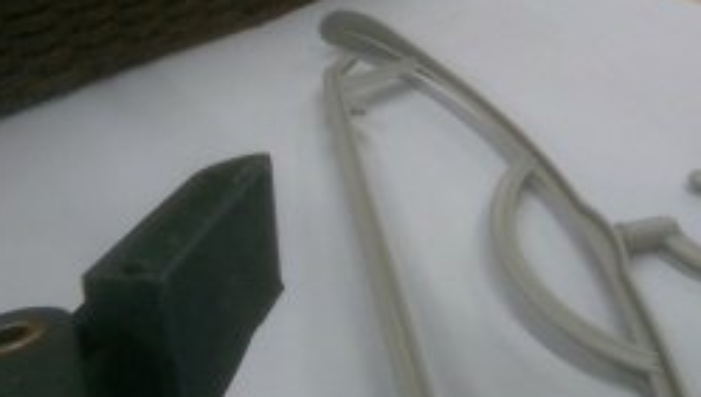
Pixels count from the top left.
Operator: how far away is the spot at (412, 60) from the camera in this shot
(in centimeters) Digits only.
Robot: 35
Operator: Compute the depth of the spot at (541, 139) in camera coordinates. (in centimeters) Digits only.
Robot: 31
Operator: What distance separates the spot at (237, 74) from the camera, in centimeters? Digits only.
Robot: 39
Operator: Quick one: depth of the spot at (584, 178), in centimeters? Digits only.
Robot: 29
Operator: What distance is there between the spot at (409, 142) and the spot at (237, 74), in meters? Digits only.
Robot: 0.13
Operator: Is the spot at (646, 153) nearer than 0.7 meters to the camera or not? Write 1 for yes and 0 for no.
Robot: 1
